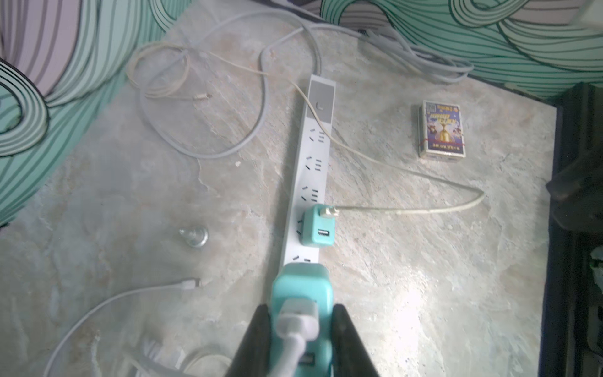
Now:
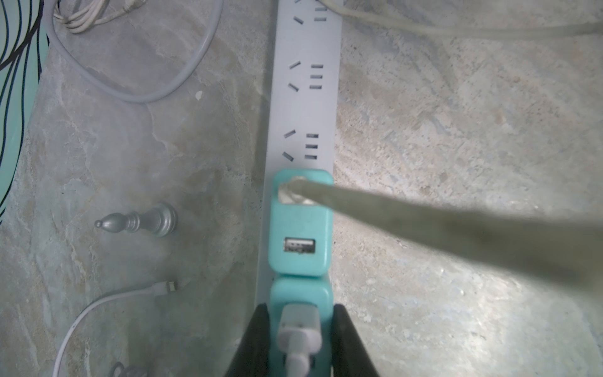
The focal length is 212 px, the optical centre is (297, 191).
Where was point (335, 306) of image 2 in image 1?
on the gripper
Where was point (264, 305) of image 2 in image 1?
on the gripper
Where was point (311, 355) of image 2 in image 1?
on the gripper
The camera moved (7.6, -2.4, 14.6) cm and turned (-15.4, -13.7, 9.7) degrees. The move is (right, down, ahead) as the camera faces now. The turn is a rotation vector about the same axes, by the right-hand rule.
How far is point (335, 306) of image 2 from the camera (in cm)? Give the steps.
In image 1: it moves with the camera, so can't triangulate
Estimated depth ~ 7.8 cm
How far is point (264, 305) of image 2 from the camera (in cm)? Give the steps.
In image 1: it moves with the camera, so can't triangulate
Estimated depth ~ 7.8 cm
